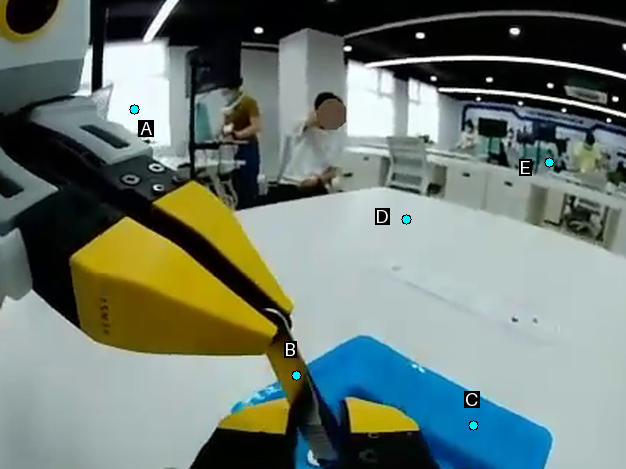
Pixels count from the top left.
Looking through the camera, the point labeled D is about 0.74 m away.
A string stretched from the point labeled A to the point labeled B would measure 4.20 m.
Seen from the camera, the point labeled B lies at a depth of 0.08 m.
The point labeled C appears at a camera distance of 0.16 m.
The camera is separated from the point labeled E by 3.71 m.
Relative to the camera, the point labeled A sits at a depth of 3.23 m.
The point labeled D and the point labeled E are 4.69 m apart.
